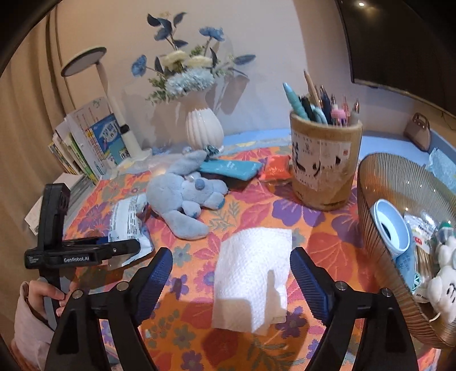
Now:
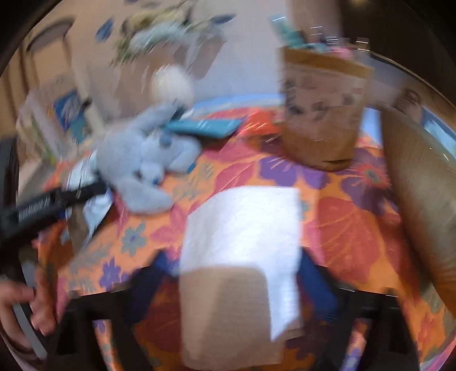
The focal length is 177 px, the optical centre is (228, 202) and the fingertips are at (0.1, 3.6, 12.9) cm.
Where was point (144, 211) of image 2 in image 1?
[188, 236]
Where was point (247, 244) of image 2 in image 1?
[257, 264]
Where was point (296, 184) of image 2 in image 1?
[297, 223]
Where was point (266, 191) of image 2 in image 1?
[272, 231]
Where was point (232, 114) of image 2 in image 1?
[255, 155]
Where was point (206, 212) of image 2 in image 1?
[233, 242]
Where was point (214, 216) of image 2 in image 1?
[238, 245]
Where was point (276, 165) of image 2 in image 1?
[285, 207]
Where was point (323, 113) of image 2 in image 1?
[318, 171]
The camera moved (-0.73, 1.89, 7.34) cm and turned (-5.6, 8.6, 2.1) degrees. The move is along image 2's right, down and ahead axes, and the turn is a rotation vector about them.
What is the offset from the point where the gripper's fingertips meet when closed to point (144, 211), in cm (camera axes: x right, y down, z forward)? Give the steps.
In image 1: (188, 236)
Lens distortion: too large to triangulate
Depth ≈ 15.7 cm
Right of the camera ≈ -8.2 cm
Down from the camera ≈ 0.8 cm
Offset = (right, down, depth) - fingertips = (-8.2, 0.8, 15.7) - (0.1, 3.6, 12.9) = (-8.3, -2.8, 2.8) cm
Between the fingers? no
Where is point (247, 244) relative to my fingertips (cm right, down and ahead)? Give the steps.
In image 1: (257, 264)
Lens distortion: small
Corrected for the turn = (257, 264) rotated by (5.6, -8.6, -2.1) degrees = (232, 244)
Disparity in x = 232 - 247 = -15 px
Pixels from centre = 232 - 228 = 4 px
Depth = (focal length · move right - pixels from centre · move ahead) / disparity = (177 · (-0.73) - 4 · 7.34) / (-15) = (-129.21 - 29.36) / (-15) = -158.57 / (-15) = 10.6 cm
Right of the camera = (x - centre x) · depth / focal length = (247 - 228) · 10.6 / 177 = 1.1 cm
Down from the camera = (y - centre y) · depth / focal length = (244 - 202) · 10.6 / 177 = 2.5 cm
Offset = (right, down, depth) - fingertips = (1.1, 2.5, 10.6) - (0.1, 3.6, 12.9) = (1.0, -1.1, -2.3) cm
Between the fingers? maybe
